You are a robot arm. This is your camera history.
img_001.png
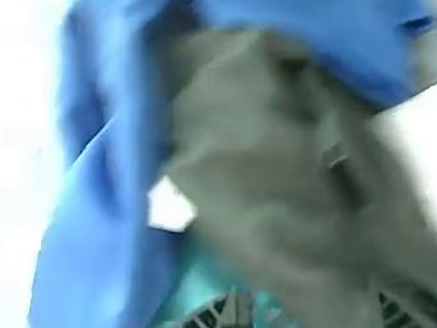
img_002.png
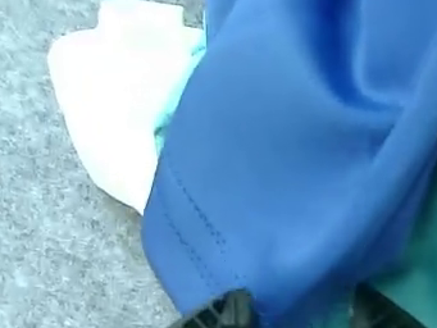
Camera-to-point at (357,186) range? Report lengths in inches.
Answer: 4.6 inches.
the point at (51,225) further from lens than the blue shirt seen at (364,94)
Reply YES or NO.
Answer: YES.
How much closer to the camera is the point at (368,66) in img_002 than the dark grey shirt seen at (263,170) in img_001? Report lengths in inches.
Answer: 4.1 inches.
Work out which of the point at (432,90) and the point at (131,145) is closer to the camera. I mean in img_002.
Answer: The point at (432,90).
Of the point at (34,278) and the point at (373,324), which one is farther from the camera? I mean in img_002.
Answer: The point at (34,278).
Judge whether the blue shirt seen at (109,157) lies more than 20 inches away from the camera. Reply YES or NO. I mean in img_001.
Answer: NO.
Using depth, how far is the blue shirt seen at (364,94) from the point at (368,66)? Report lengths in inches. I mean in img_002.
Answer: 0.2 inches.
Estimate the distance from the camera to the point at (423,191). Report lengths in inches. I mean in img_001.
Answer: 10.5 inches.
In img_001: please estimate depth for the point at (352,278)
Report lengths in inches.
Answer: 8.7 inches.
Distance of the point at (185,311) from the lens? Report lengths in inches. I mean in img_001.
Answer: 9.3 inches.
